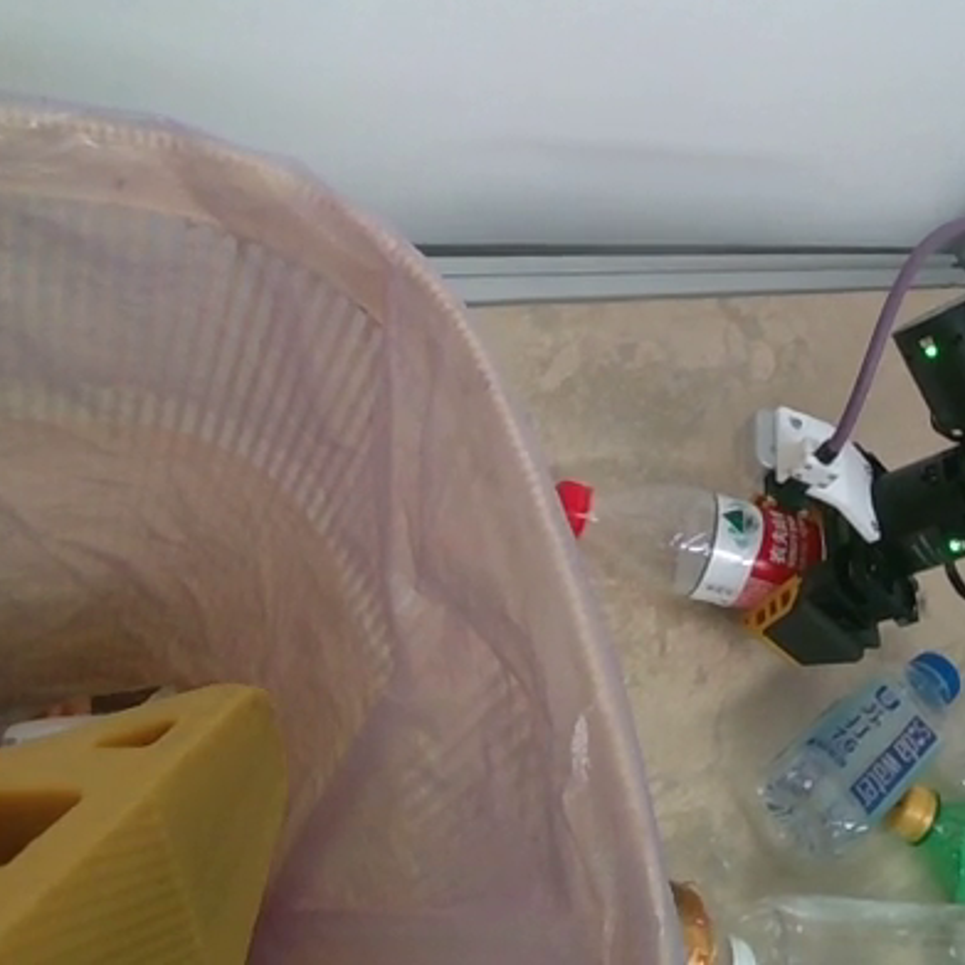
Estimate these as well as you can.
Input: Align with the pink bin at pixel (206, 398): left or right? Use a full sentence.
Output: Relative to the end effector, the pink bin at pixel (206, 398) falls on the left.
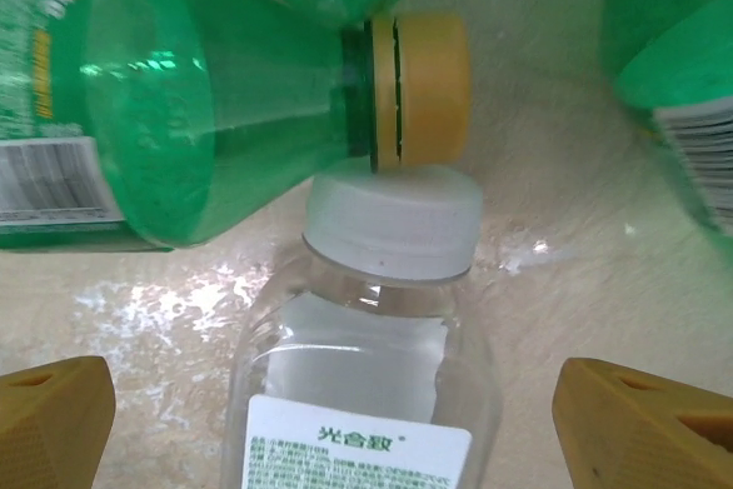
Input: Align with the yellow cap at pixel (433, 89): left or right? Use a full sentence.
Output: Relative to the end effector, the yellow cap at pixel (433, 89) falls on the right.
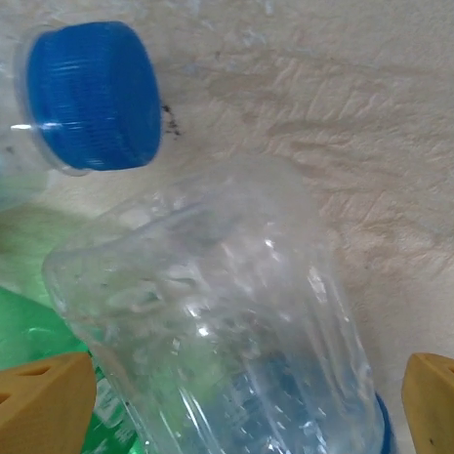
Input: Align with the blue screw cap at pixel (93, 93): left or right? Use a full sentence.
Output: Relative to the end effector, the blue screw cap at pixel (93, 93) falls on the left.
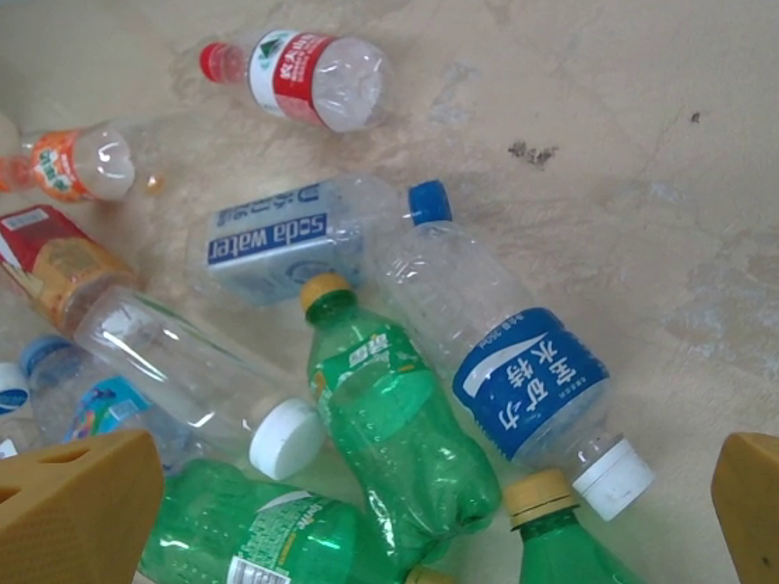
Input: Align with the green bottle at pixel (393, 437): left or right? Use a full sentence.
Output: Relative to the end effector, the green bottle at pixel (393, 437) falls on the left.
